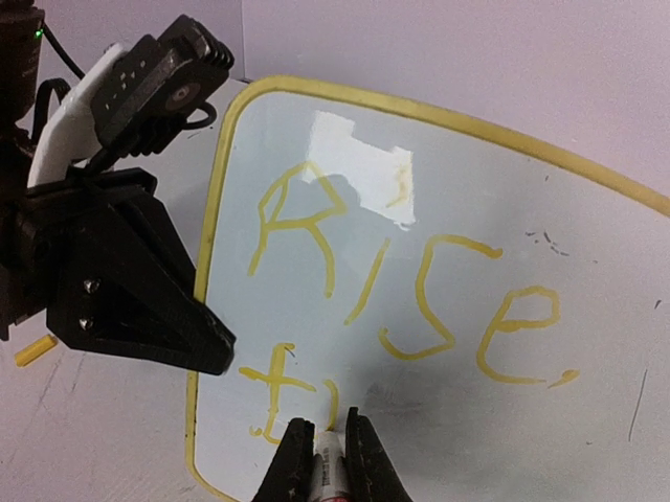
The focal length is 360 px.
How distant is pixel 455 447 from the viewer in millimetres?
120

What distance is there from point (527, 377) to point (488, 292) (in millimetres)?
36

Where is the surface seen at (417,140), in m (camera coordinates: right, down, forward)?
(0.027, -0.033, 0.102)

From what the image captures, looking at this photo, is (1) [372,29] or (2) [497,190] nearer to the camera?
(2) [497,190]

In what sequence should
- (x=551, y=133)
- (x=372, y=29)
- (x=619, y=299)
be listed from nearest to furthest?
(x=619, y=299) < (x=551, y=133) < (x=372, y=29)

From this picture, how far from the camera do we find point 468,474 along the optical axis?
12.1cm

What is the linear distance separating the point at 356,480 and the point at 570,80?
0.467 metres

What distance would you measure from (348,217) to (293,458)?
7.3 cm

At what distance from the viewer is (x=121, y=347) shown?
0.132 metres

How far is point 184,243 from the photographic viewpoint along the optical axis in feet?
1.095

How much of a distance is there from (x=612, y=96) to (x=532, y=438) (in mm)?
413

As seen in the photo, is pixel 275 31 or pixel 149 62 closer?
pixel 149 62

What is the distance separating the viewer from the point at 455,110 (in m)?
0.462

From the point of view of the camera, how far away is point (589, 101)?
33.0 cm

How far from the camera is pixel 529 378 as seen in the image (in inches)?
4.18

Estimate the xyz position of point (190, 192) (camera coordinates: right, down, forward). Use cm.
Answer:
(-15.6, -6.7, 38.7)

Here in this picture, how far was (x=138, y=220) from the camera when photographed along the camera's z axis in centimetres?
14.0
